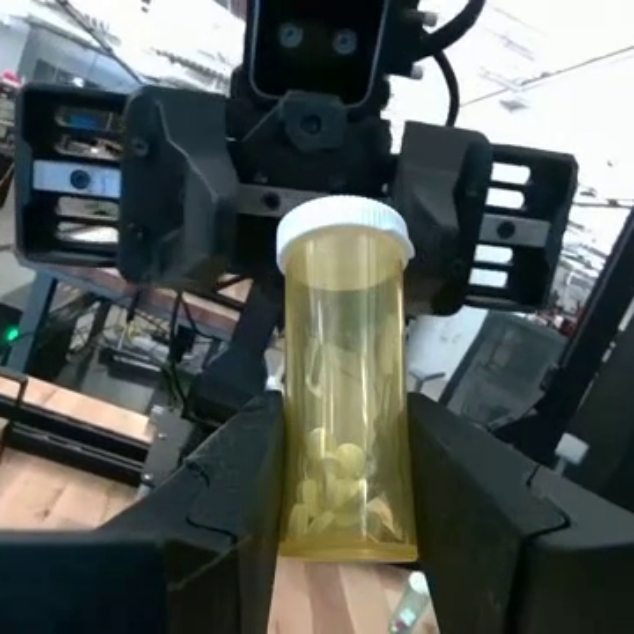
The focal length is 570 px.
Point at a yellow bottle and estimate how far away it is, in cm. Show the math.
Pixel: (344, 397)
Edges: (344, 196), (348, 560)
Apparent span = √((348 − 344)² + (560 − 196)²) = 364 px
Physical span ≈ 6.4 cm
Depth = focal length × physical span ÷ apparent span = 570 × 6.4 ÷ 364 = 10.0 cm
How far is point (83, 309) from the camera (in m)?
2.32
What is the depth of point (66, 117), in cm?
18.8
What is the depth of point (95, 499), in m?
0.59
